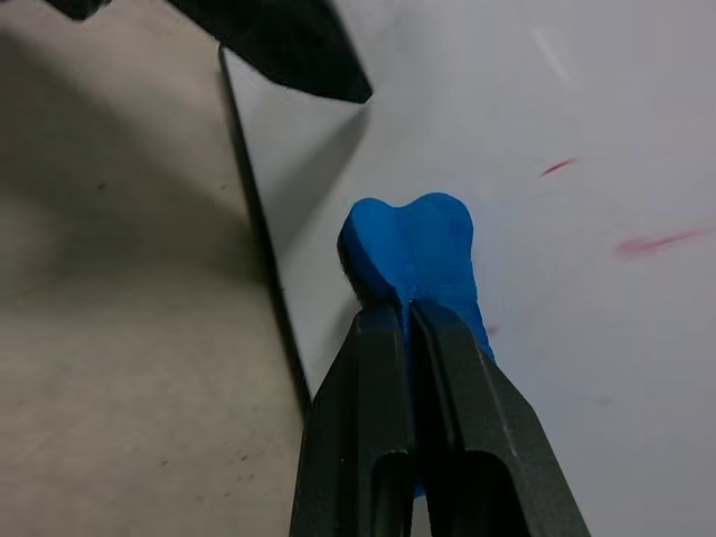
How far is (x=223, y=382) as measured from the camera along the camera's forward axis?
0.133 meters

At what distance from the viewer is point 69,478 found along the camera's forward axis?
10.0 cm

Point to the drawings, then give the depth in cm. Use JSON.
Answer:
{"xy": [655, 244], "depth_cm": 9.7}

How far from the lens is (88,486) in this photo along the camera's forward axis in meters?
0.102

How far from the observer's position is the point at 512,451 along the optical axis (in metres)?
0.060

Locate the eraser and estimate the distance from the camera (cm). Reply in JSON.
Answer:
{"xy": [412, 252], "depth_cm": 11.3}

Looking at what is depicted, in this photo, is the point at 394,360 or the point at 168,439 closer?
the point at 394,360

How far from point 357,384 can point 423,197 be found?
0.069m

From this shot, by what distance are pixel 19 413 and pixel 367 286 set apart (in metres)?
0.085

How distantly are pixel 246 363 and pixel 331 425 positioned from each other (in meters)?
0.084

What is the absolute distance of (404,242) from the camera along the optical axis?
114 millimetres

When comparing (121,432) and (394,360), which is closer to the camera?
(394,360)

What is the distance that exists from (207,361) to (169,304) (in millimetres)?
22

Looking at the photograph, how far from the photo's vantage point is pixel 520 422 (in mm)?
64

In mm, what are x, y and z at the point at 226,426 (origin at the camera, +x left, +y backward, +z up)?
(36, -127, -46)

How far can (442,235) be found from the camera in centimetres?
11.7

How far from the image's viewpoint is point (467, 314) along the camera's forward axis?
11.2cm

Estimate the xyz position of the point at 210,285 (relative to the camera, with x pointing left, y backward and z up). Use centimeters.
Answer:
(4.9, -15.2, -0.6)
